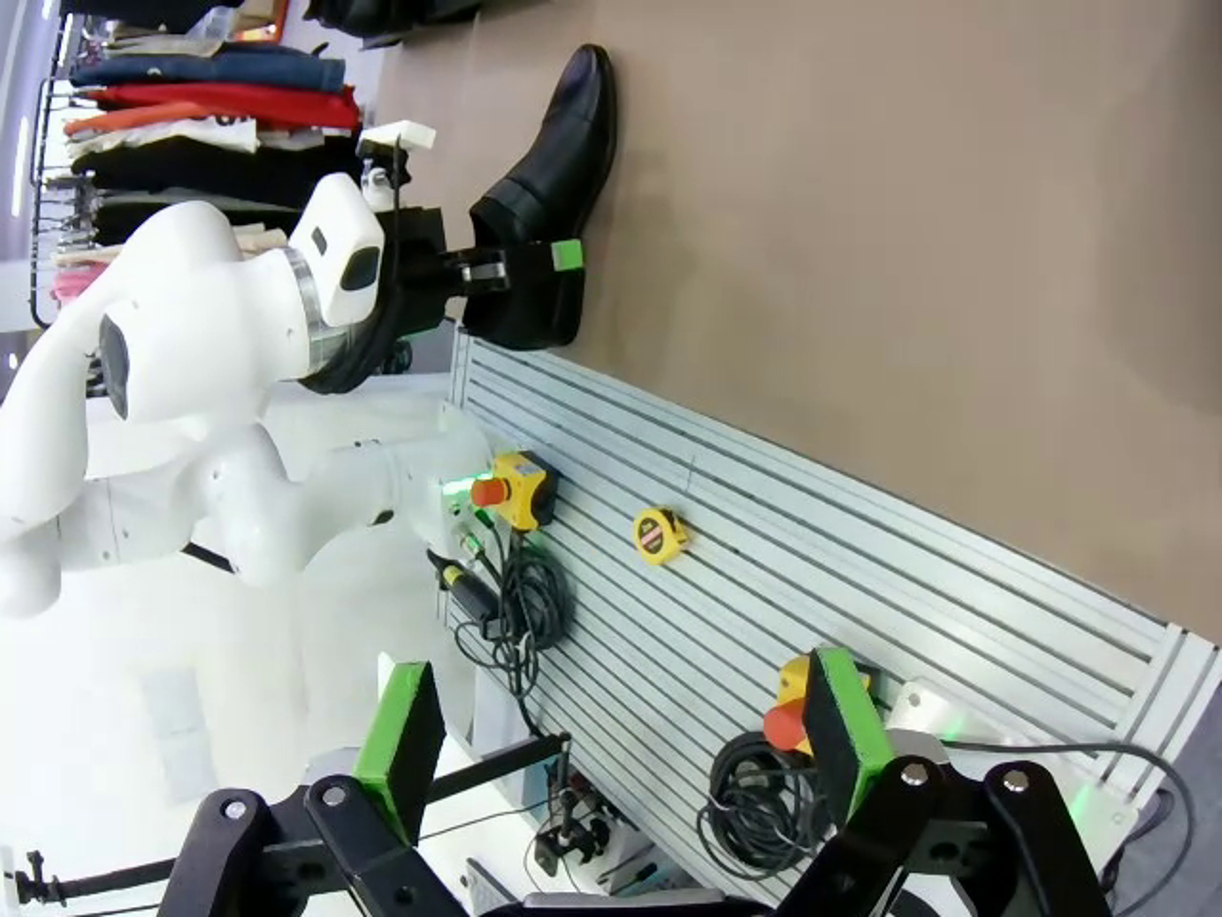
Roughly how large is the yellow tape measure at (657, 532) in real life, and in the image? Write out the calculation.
Actual size ≈ 6.0 cm
Opposite edges: (646, 510), (671, 559)
Apparent size = √((671 - 646)² + (559 - 510)²) = 55 px
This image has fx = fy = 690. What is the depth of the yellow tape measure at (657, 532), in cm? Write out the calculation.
Depth = focal length · actual size / apparent size = 690 · 6.0 / 55 = 75.3 cm
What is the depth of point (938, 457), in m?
0.37
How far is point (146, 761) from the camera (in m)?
1.47
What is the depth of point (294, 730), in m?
1.82
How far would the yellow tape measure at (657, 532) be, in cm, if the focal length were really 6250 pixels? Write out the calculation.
Depth = focal length · actual size / apparent size = 6250 · 6.0 / 55 = 681.8 cm
